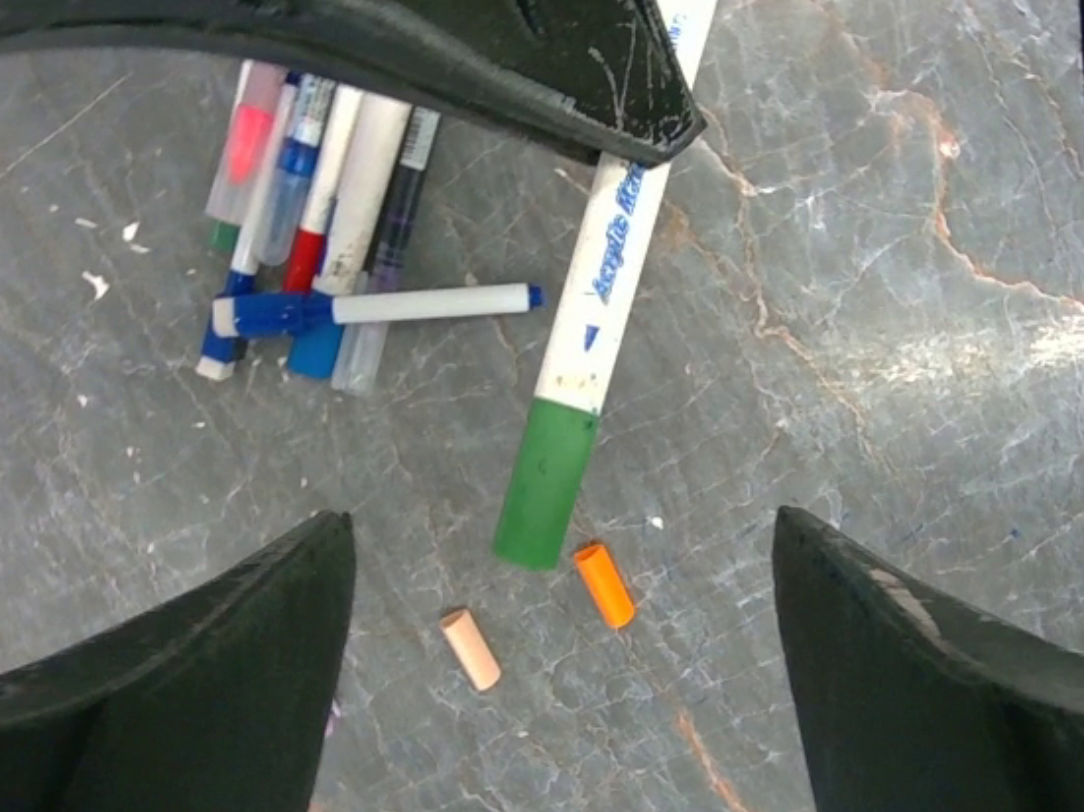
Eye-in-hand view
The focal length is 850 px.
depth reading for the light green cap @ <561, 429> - 0.15 meters
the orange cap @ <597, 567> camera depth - 0.31 meters
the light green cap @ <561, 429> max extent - 0.03 meters
